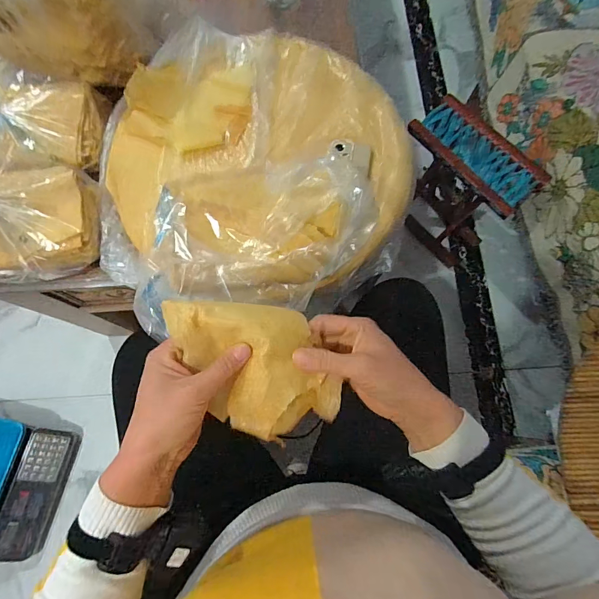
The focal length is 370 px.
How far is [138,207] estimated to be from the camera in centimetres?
63.0

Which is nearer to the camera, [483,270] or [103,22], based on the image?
[103,22]

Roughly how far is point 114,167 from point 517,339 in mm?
1132

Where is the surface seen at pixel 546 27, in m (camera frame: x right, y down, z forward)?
(0.674, -0.744, 1.003)

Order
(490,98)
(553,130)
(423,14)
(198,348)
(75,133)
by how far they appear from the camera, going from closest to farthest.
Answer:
(198,348), (75,133), (553,130), (490,98), (423,14)

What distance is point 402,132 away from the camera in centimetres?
65.3

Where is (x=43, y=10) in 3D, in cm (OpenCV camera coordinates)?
(-40.2, -45.5, 57.8)

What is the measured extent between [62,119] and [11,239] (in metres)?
0.237

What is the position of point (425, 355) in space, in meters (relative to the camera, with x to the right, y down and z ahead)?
(0.218, 0.097, 0.638)

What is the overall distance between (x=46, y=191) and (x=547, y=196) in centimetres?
108.1

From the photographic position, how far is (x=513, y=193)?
0.916m

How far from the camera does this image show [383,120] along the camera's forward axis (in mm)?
661

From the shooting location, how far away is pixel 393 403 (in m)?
0.377

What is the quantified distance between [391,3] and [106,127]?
1.411 m

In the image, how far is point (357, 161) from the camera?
0.652 metres

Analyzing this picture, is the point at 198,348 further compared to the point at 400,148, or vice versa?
the point at 400,148

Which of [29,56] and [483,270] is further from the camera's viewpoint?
[483,270]

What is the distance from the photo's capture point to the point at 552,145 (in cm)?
90.5

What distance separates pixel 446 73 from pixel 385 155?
3.477ft

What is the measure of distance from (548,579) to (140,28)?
0.977 metres

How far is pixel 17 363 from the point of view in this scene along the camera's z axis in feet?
3.746

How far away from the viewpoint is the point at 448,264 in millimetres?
1169

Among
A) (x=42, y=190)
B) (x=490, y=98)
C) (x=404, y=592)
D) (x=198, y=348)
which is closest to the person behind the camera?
(x=404, y=592)
